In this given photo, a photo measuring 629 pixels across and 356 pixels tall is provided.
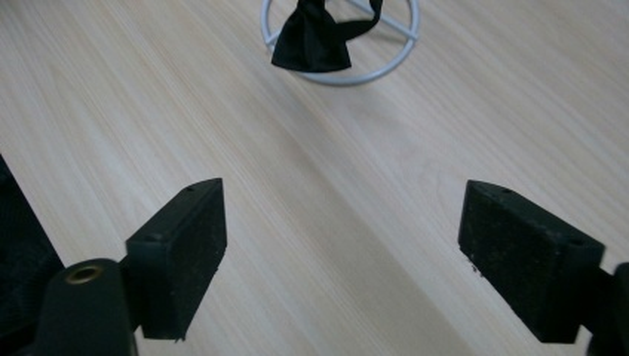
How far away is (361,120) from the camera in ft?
0.833

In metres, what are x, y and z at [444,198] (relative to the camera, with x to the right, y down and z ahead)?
(0.096, 0.015, 0.236)

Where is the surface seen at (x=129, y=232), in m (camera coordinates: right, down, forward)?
(-0.135, 0.040, 0.235)

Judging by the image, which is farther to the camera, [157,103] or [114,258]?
[157,103]

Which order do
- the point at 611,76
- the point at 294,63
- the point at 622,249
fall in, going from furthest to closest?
the point at 611,76 > the point at 622,249 > the point at 294,63

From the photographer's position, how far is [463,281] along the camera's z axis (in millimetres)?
221

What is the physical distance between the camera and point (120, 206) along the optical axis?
9.45 inches

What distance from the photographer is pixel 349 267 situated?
0.225m

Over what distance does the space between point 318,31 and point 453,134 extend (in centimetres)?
13.9

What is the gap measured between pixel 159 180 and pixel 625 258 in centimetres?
33.8

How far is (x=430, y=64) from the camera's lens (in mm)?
265

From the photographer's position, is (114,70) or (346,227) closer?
(346,227)

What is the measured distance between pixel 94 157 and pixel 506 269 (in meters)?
0.282

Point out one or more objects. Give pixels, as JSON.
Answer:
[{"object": "bow tie", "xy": [312, 37]}]

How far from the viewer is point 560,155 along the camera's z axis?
0.796ft

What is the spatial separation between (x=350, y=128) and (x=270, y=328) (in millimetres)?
156

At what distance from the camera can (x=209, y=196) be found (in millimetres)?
84

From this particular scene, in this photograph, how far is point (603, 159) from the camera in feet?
0.791
